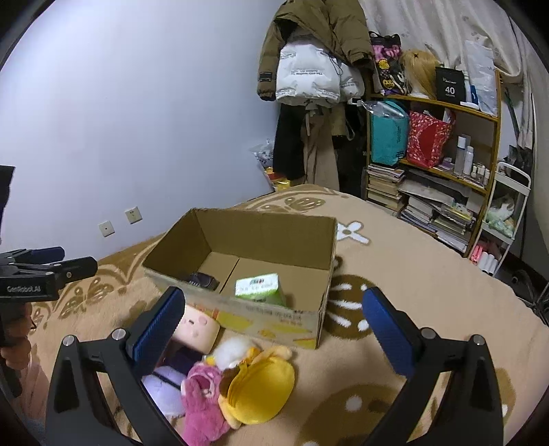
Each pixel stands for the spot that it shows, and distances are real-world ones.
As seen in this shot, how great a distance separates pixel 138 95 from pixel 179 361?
123.1cm

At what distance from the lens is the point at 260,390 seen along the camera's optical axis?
16.6cm

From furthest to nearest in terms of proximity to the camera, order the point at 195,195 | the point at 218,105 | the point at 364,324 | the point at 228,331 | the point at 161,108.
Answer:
1. the point at 195,195
2. the point at 218,105
3. the point at 161,108
4. the point at 228,331
5. the point at 364,324

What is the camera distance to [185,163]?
113.7 centimetres

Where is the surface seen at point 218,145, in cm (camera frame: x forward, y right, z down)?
(119.0, -33.2, -50.0)

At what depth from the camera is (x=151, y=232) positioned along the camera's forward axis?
1.197 metres

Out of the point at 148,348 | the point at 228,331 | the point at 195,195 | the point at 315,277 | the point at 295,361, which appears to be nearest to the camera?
the point at 148,348

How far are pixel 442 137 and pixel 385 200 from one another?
0.483 metres

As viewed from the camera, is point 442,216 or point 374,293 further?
point 442,216

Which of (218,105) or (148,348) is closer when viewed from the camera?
(148,348)

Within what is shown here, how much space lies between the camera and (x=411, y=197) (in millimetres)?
923

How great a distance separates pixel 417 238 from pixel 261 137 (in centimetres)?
116.6

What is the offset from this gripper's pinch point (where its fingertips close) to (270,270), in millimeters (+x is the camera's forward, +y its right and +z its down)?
(233, -7, 38)

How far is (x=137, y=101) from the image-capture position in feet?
2.701

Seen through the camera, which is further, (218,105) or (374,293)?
(218,105)

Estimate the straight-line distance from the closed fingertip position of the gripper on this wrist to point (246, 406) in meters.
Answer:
0.144

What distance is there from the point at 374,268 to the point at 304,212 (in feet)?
0.774

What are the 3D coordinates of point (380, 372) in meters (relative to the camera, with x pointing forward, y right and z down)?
(0.196, 0.134, 0.183)

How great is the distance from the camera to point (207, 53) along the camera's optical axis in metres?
0.873

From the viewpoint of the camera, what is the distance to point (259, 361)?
188mm

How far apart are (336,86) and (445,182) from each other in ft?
2.221

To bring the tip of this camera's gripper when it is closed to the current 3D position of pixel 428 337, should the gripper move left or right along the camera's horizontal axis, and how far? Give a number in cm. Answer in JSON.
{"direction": "right", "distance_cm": 5.9}

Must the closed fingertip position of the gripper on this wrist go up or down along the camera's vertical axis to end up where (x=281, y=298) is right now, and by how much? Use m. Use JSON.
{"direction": "down", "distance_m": 0.050}

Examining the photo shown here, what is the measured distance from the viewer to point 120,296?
33.6 centimetres

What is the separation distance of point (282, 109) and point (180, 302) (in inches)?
46.58

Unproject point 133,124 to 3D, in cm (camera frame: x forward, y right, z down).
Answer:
(87.3, -76.2, -56.3)

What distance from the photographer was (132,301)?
0.328m
